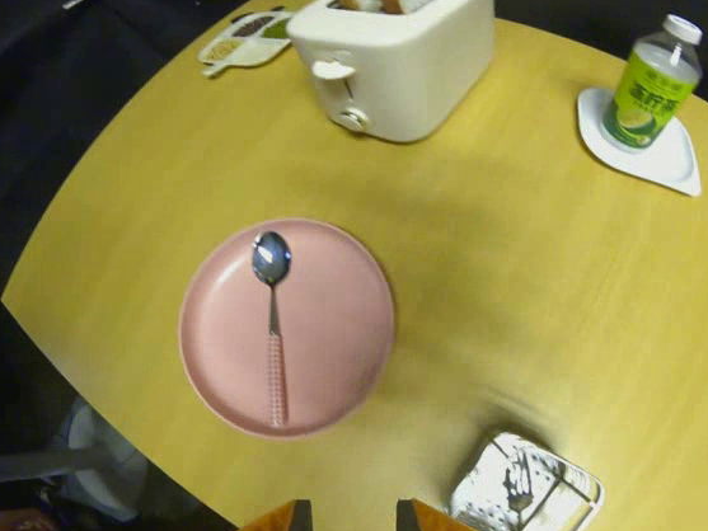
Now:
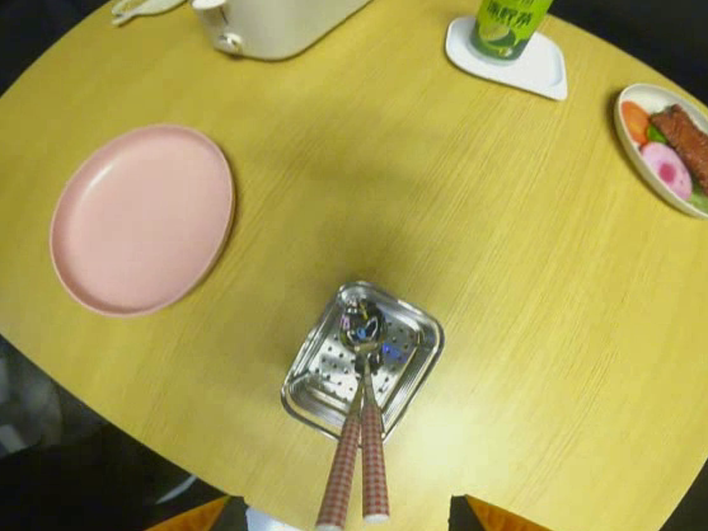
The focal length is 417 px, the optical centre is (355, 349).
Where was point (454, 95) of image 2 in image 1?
[596, 194]
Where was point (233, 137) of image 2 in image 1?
[374, 236]
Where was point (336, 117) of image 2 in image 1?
[481, 218]
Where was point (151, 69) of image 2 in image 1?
[261, 139]
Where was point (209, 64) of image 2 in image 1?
[327, 139]
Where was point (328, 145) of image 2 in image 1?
[476, 252]
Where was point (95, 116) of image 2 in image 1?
[204, 190]
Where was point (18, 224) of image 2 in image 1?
[125, 305]
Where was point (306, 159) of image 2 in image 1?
[455, 268]
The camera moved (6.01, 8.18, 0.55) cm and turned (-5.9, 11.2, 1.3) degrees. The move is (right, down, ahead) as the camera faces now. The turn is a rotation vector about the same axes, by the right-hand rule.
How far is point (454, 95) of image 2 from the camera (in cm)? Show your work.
Same point in image 1: (596, 194)
Lens distortion: too large to triangulate
Estimated depth ~ 32.9 cm
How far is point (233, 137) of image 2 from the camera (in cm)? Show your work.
Same point in image 1: (374, 236)
Lens distortion: too large to triangulate
Estimated depth ~ 34.8 cm
